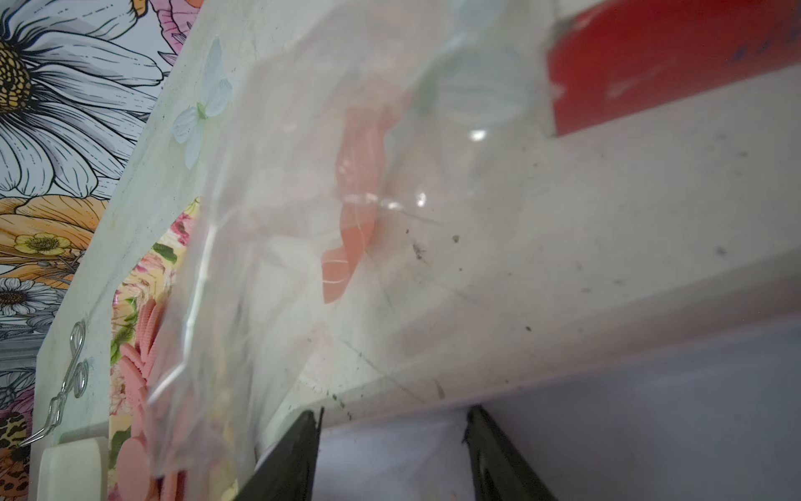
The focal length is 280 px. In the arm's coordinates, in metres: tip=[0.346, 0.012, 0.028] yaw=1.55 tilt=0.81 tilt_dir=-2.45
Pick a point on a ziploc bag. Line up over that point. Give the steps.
Ziploc bag: pixel (365, 120)
Spot straight below the gripper: (424, 403)
Offset right in the image ≈ -0.035 m
Offset up in the image ≈ 0.125 m
Image right, in the arm's axes = (cos(yaw), sin(yaw)) = (cos(1.55), sin(1.55)) = (0.021, 1.000)
Image up, in the arm's axes = (-sin(yaw), cos(yaw)) = (-1.000, 0.021)
Move = offset right × image right + offset up × image up = -0.035 × (0.021, 1.000) + 0.125 × (-1.000, 0.021) = (-0.126, -0.032) m
New position = tip + move = (0.346, 0.012) + (-0.126, -0.032) = (0.220, -0.020) m
Length of the move = √((-0.126)² + (-0.032)²) = 0.130 m
Lined up to begin with (within 0.02 m)? 0.130 ≥ 0.02, so no
